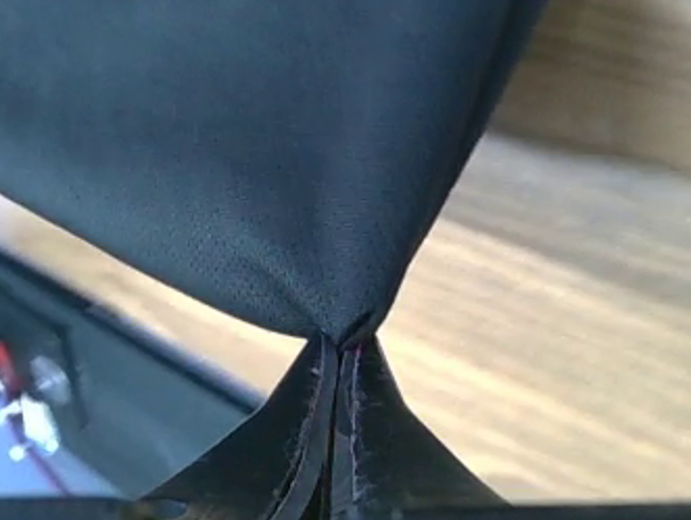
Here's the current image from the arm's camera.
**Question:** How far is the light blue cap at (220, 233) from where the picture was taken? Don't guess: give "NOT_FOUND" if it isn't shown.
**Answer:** NOT_FOUND

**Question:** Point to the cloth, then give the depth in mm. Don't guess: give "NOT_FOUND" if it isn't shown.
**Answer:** (182, 11), 189 millimetres

